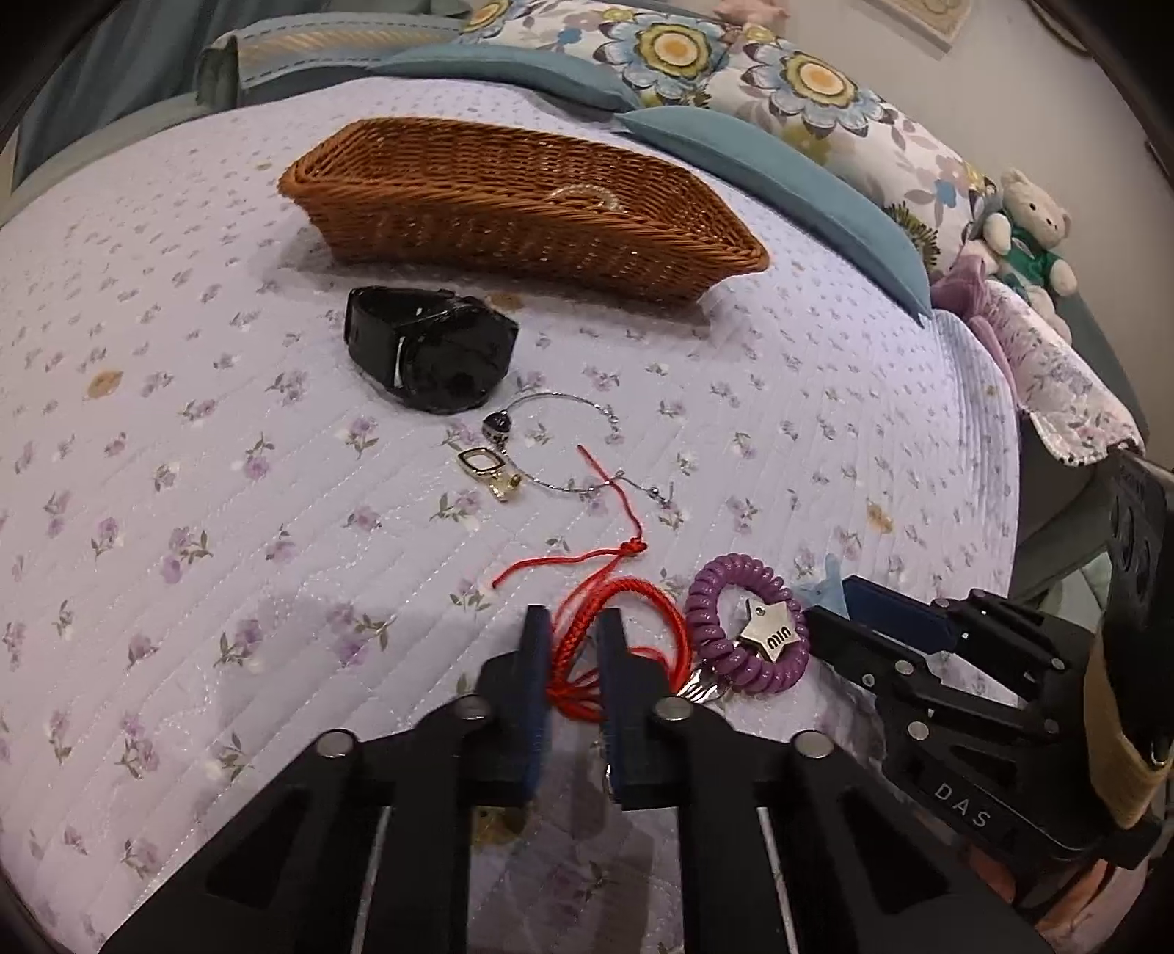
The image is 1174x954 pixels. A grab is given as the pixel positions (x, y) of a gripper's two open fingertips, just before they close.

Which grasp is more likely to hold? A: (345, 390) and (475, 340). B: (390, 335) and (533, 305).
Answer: A

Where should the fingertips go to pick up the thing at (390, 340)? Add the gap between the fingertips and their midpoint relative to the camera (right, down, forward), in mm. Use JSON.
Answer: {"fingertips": [[329, 392], [547, 369]], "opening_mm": 88, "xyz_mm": [-51, -48, 163]}

